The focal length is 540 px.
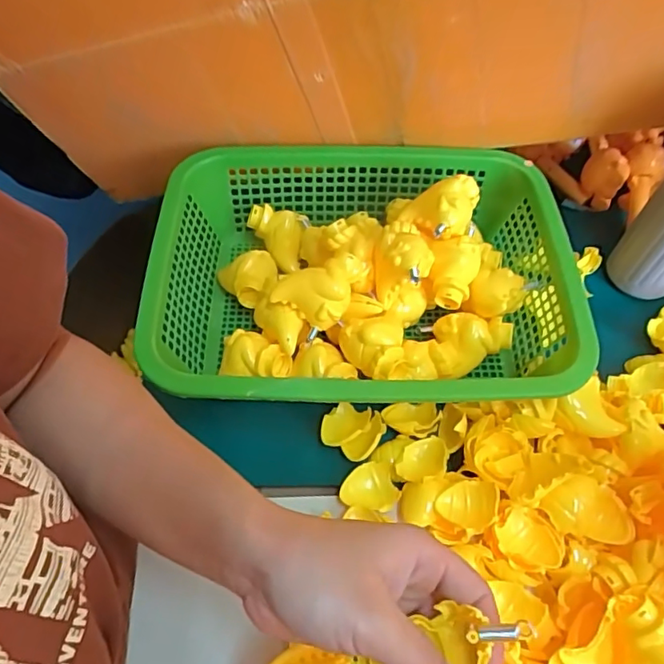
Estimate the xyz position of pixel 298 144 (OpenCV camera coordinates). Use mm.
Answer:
(-33, -185, 535)

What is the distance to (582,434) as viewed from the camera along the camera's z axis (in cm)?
41.6

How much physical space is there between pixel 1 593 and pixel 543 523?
335 millimetres

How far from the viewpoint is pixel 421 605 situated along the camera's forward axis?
0.878 feet

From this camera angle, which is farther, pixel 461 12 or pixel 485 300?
pixel 485 300

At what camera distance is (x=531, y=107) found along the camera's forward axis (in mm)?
486

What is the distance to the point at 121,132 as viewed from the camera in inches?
20.30

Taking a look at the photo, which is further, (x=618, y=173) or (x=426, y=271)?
(x=618, y=173)

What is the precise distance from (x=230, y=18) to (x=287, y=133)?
0.122 meters

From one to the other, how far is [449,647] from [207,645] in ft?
0.686

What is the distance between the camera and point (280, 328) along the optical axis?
462 mm

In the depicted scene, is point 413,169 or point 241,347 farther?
point 413,169

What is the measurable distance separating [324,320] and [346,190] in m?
0.172

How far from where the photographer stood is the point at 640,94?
452 mm

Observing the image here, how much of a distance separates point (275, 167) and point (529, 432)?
332 mm

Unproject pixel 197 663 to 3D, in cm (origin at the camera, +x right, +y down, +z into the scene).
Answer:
(-9.5, 23.3, 38.2)

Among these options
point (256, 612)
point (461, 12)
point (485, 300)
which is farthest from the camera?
point (485, 300)

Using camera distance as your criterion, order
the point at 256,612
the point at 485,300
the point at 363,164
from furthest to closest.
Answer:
the point at 363,164
the point at 485,300
the point at 256,612

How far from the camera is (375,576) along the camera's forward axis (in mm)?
240

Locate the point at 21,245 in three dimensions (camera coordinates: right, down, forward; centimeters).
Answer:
(-16.1, -4.5, 28.2)

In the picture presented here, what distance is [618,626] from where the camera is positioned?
0.322 meters

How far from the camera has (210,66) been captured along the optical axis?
46.2 cm

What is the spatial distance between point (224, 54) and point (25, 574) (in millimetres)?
403
